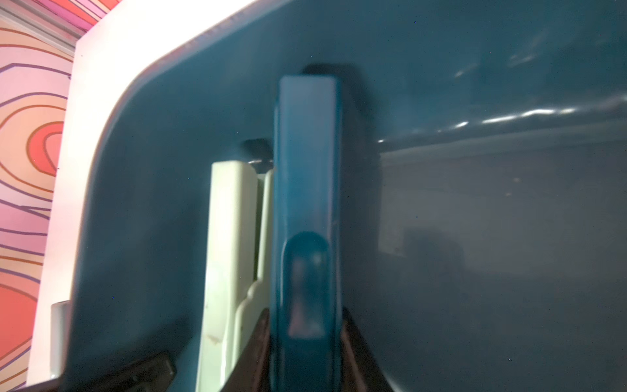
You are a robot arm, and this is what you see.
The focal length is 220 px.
Operator: Does the spot at (139, 260) or the spot at (559, 138) sit farther from the camera?
Robot: the spot at (139, 260)
Operator: Say the depth of the mint pruning pliers seen at (231, 237). No need to be exact.
Robot: 11 centimetres
Operator: Which one is less deep in the scene, the spot at (143, 262) or the spot at (73, 196)?
Robot: the spot at (143, 262)
Operator: Any idea how far the mint pruning pliers seen at (231, 237) is from the spot at (559, 138)? No need to be exact.
Robot: 14 centimetres
Operator: Need depth of the spot at (90, 139) from the camera. No need to be exact.
Robot: 30 centimetres
Operator: What depth would a depth sensor at the camera report for the spot at (110, 175)? No need to be exact.
Robot: 10 centimetres
Operator: distance camera the spot at (161, 233)
No need to be exact.
Robot: 13 centimetres
